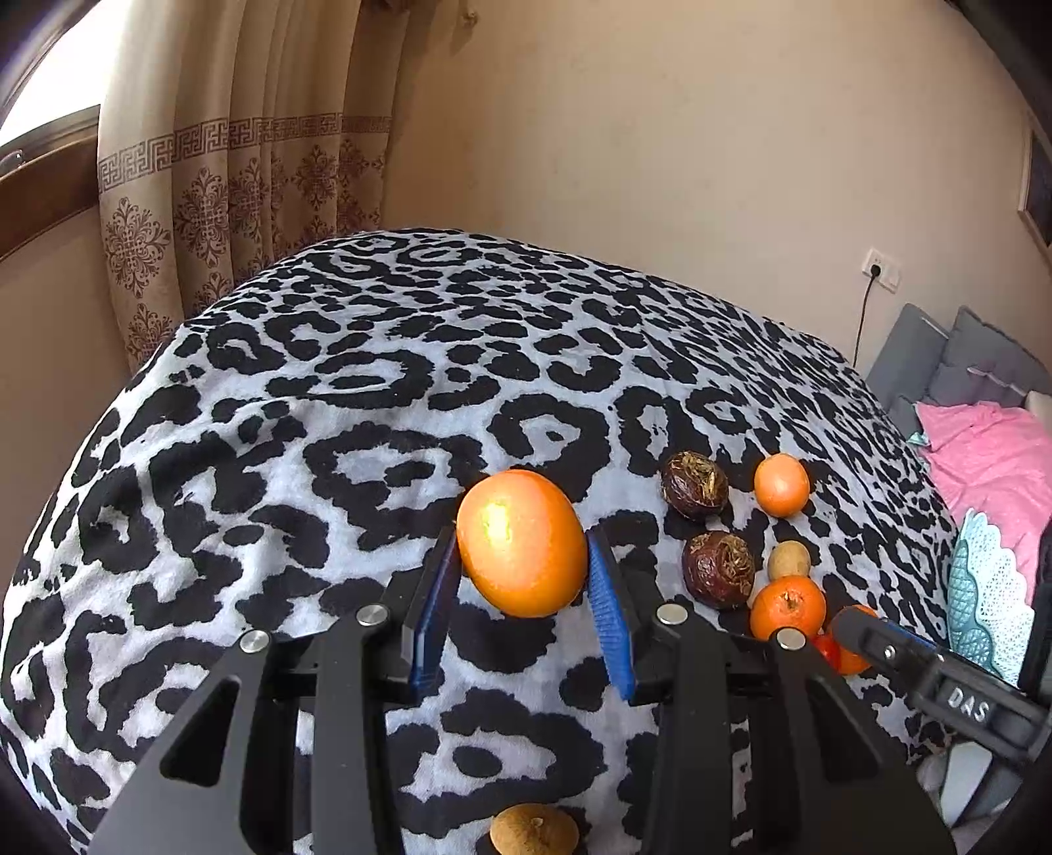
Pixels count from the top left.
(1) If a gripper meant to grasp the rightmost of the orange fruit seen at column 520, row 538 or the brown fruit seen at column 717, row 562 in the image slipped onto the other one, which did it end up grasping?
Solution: the orange fruit
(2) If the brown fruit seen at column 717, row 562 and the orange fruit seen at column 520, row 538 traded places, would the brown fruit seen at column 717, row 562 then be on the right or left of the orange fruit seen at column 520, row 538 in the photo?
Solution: left
